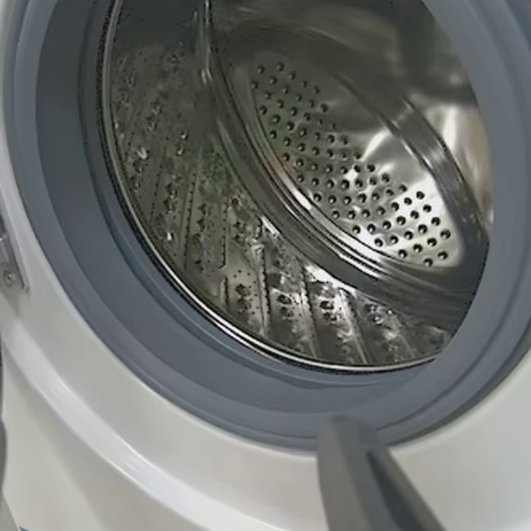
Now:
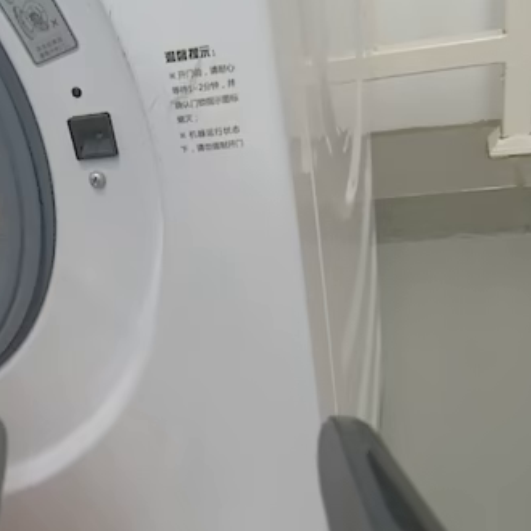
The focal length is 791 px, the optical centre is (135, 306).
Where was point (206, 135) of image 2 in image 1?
out of view
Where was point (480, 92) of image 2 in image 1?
out of view
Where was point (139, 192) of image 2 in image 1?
out of view
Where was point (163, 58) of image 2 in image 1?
out of view
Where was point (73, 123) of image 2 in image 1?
out of view
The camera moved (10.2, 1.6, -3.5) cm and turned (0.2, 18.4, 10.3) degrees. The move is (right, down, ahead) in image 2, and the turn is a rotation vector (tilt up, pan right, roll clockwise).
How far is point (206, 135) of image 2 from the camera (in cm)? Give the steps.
Same point in image 1: out of view, so can't triangulate
Depth ≈ 33.1 cm
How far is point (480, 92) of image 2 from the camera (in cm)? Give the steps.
Same point in image 1: out of view, so can't triangulate
Depth ≈ 109.7 cm
